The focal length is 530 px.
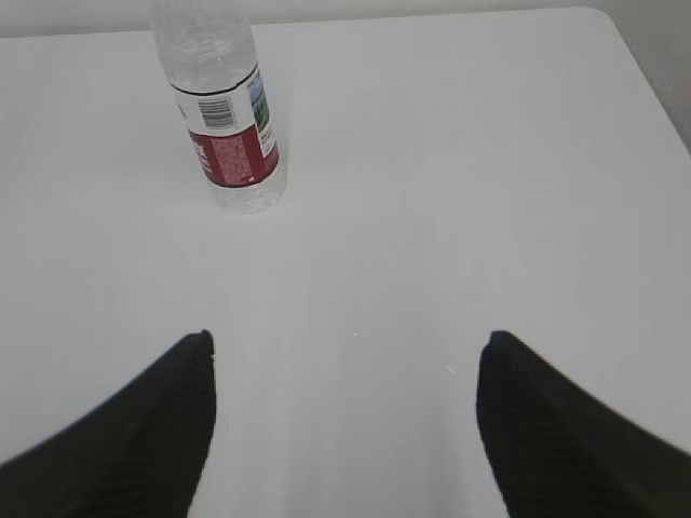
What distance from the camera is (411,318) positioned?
370 millimetres

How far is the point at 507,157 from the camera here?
1.529 ft

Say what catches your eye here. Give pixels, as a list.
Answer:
- Nongfu Spring water bottle (224, 120)

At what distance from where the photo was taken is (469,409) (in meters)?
0.328

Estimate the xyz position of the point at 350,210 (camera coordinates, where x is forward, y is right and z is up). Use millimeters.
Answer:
(436, 2, 24)

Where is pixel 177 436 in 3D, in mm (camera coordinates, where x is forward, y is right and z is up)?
(92, -29, -34)

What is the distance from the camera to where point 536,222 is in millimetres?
419

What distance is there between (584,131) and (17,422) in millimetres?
496

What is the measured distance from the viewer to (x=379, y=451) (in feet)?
1.036

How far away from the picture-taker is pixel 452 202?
1.433 ft

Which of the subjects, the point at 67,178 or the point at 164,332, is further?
the point at 67,178

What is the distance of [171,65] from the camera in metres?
0.339

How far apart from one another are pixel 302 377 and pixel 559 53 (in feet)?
1.428

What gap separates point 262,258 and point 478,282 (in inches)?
6.45

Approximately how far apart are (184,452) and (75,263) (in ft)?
1.214

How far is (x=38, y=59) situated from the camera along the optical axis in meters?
0.594

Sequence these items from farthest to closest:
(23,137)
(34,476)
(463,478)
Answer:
(23,137) → (463,478) → (34,476)

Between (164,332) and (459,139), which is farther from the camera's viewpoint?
(459,139)
